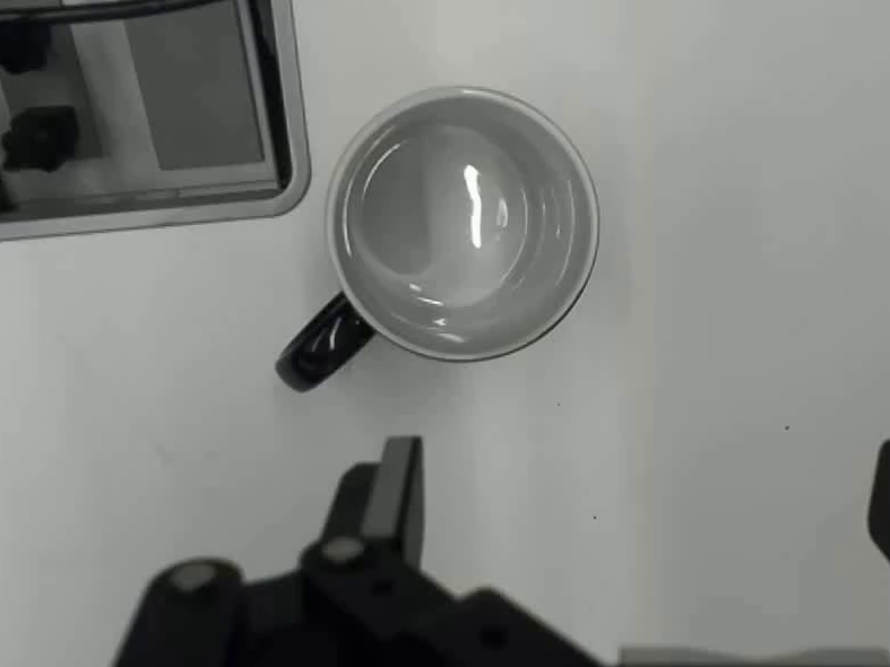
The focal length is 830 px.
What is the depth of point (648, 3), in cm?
33.1
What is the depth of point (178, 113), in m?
0.33
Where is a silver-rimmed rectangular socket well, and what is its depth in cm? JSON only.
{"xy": [192, 98], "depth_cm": 32.7}
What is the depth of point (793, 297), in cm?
35.8
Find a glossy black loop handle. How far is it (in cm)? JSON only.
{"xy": [323, 344], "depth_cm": 25.8}
